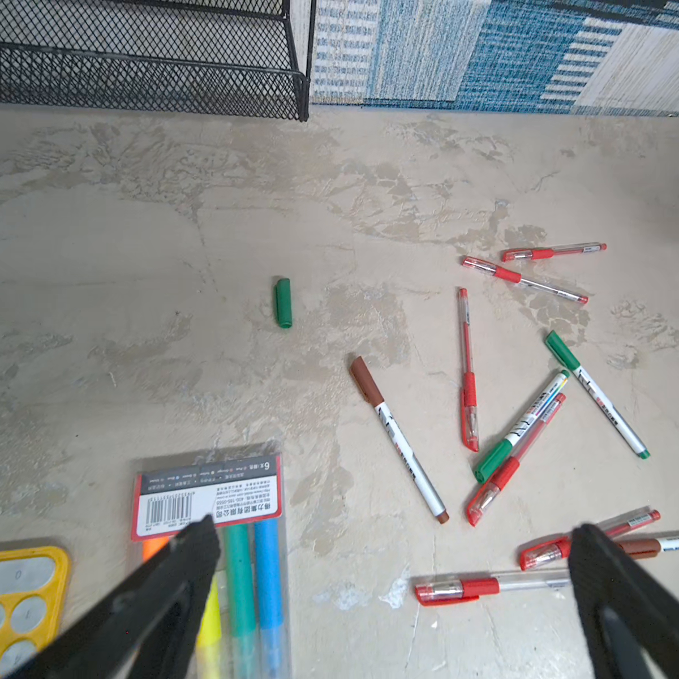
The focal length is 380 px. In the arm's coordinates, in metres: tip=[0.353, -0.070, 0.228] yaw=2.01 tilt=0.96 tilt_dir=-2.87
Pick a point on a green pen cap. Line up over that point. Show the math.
Green pen cap: at (283, 295)
Where the gripper would land: (328, 539)
Offset right in the picture ~ -0.054 m
Offset up in the picture ~ 0.178 m
Picture right, in the arm's axes = (cos(yaw), sin(yaw)) = (cos(2.01), sin(2.01)) = (-0.425, 0.905)
Picture up, in the arm's axes = (-sin(yaw), cos(yaw)) = (-0.905, -0.425)
Move = offset right * picture right + offset up * picture up = -0.054 * (-0.425, 0.905) + 0.178 * (-0.905, -0.425) = (-0.138, -0.125) m
New position = tip + move = (0.353, -0.070) + (-0.138, -0.125) = (0.215, -0.195) m
Length of the move = sqrt((-0.138)**2 + (-0.125)**2) = 0.186 m
Lined up before the move (within 0.02 m)? 0.186 >= 0.02, so no
